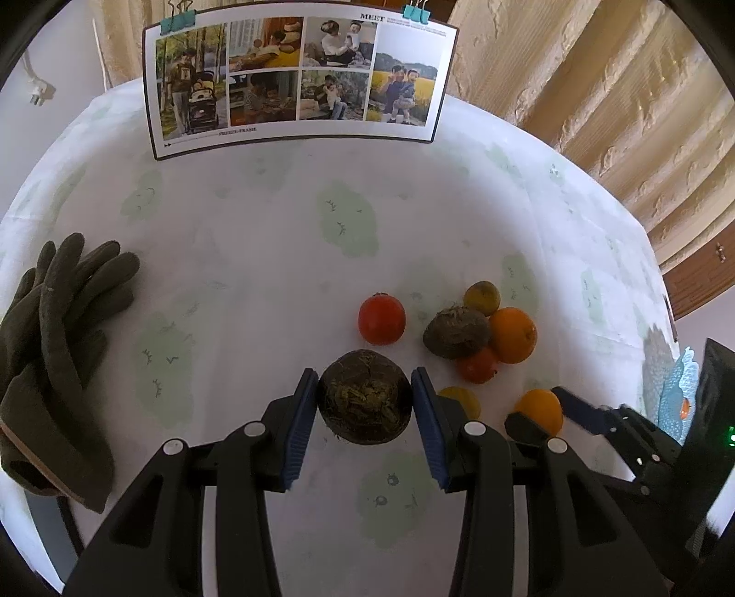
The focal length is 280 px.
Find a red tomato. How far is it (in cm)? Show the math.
Position in the image: (381, 318)
Edge pixels: (381, 293), (381, 346)
Apparent size = 346 - 293 = 53 px
Real size ≈ 3.0 cm
Distance from the camera = focal length · real size / apparent size = 280 · 3.0 / 53 = 15.8 cm
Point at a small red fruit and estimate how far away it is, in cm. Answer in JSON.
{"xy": [477, 364], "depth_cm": 16.1}
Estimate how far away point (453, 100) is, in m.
0.292
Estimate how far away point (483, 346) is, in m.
0.160
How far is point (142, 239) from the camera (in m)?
0.164
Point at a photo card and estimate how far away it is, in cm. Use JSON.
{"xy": [299, 77], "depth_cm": 18.6}
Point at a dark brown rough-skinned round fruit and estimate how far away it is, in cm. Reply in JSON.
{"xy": [364, 397], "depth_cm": 10.4}
